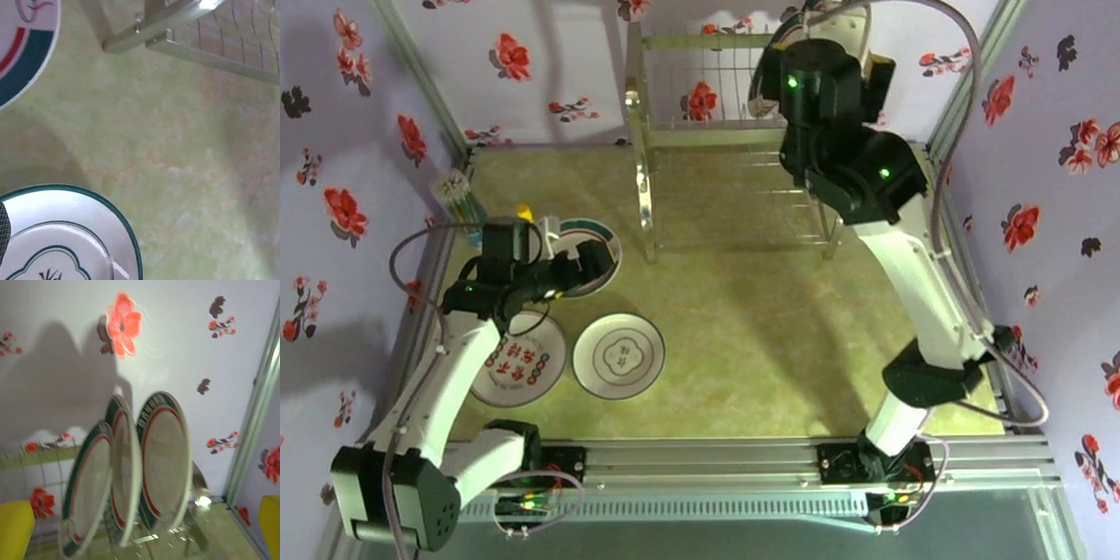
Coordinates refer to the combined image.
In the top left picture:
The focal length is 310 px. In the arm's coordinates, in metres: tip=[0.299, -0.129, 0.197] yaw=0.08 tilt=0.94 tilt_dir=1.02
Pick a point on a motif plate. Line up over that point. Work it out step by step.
Motif plate: pixel (59, 246)
Where the gripper would land: (9, 179)
Offset right in the picture ~ 0.043 m
Offset up in the picture ~ -0.054 m
Picture right, in the arm's axes = (cos(yaw), sin(yaw)) = (cos(0.08), sin(0.08)) = (0.997, 0.080)
Picture up, in the arm's axes = (-sin(yaw), cos(yaw)) = (-0.080, 0.997)
Move = offset right * picture right + offset up * picture up = 0.043 * (0.997, 0.080) + (-0.054) * (-0.080, 0.997) = (0.047, -0.050) m
Target = tip + move = (0.299, -0.129) + (0.047, -0.050) = (0.346, -0.179) m
Length of the move = sqrt(0.047**2 + (-0.050)**2) = 0.069 m
Lined up to begin with (within 0.02 m)? 0.069 >= 0.02, so no
